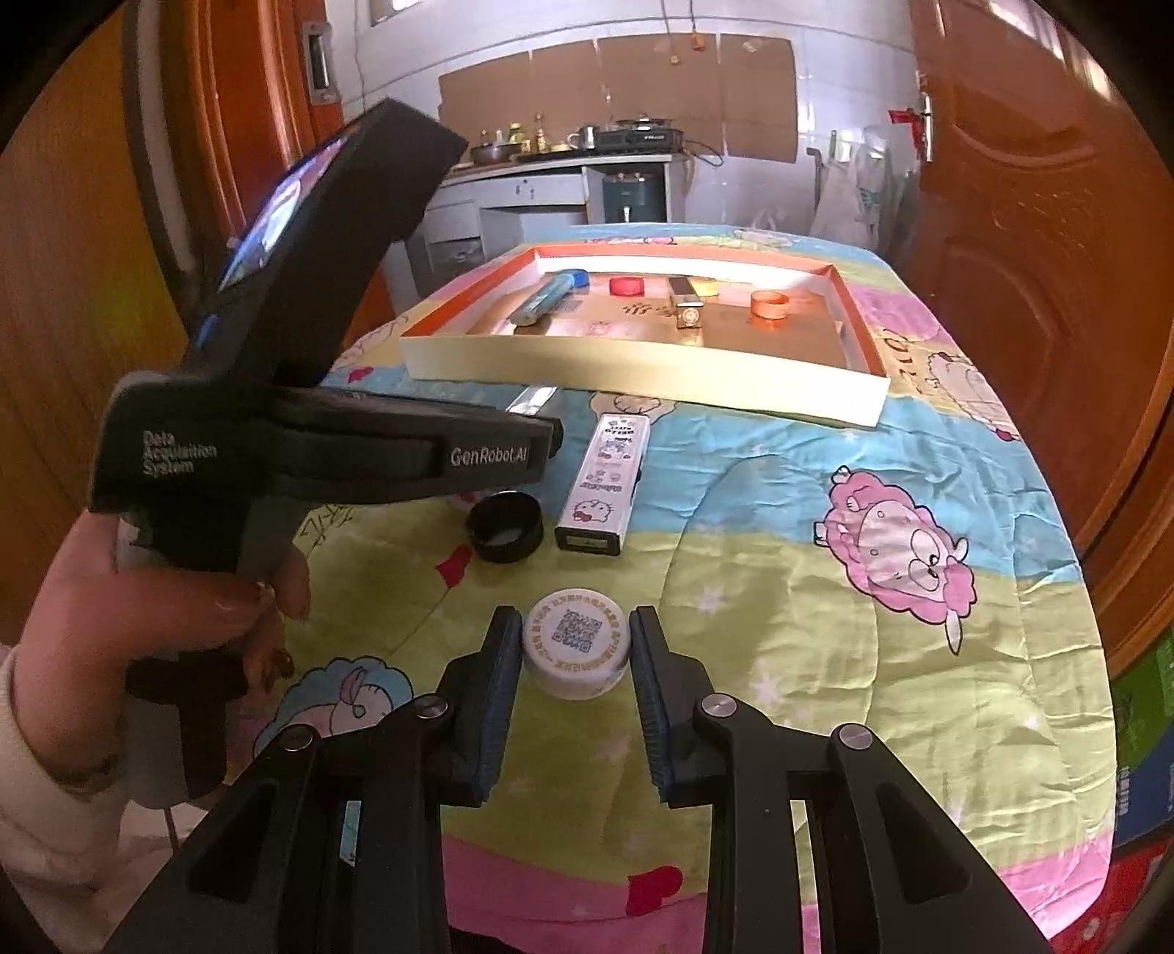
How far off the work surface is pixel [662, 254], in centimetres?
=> 2.5
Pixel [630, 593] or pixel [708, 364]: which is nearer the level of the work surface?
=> pixel [630, 593]
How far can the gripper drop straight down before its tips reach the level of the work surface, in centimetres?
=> 1.8
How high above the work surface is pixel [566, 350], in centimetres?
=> 2.6
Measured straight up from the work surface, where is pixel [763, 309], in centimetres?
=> 1.5
